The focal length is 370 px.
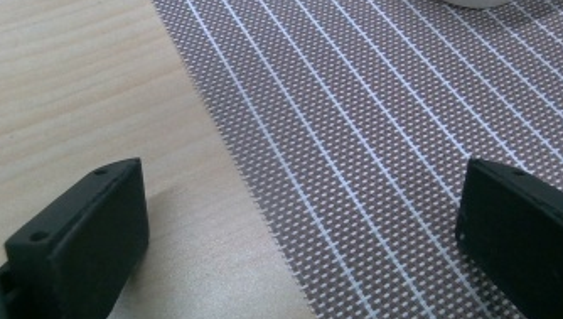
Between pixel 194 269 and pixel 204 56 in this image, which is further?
pixel 204 56

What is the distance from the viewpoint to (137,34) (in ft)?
0.436

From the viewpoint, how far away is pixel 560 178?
0.112 m

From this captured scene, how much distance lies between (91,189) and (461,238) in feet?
0.299

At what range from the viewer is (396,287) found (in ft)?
0.311

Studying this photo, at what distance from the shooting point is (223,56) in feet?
0.423

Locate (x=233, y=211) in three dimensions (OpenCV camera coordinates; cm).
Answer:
(-1.4, 1.5, 10.2)

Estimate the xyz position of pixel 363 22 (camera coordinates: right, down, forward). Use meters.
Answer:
(0.031, -0.052, 0.139)

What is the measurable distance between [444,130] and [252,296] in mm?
78

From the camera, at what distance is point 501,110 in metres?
0.122

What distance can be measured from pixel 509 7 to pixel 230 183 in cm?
13.1

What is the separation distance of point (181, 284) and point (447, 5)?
0.140 metres

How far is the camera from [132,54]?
0.128m

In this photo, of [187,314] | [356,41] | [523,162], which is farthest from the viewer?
[356,41]

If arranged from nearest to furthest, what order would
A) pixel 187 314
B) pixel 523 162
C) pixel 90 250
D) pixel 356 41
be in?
1. pixel 90 250
2. pixel 187 314
3. pixel 523 162
4. pixel 356 41

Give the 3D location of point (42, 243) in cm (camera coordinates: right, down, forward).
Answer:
(-3.7, 1.3, 5.4)

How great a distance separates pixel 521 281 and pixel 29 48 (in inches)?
6.37

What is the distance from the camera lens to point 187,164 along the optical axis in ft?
0.357

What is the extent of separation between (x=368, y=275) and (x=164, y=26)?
11.2 cm

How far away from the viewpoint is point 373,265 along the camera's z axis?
0.097 metres

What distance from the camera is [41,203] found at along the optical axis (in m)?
0.101

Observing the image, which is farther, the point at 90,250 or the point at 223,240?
the point at 223,240

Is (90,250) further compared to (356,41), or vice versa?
(356,41)
